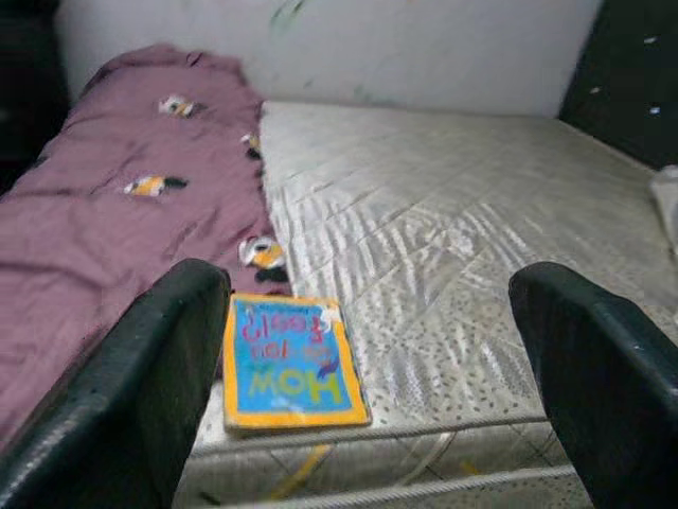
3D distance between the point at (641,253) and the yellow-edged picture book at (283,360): 30.3 inches
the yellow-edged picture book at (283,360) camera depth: 19.8 inches
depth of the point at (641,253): 34.1 inches
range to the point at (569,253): 32.7 inches
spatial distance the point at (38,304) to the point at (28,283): 2.0 inches
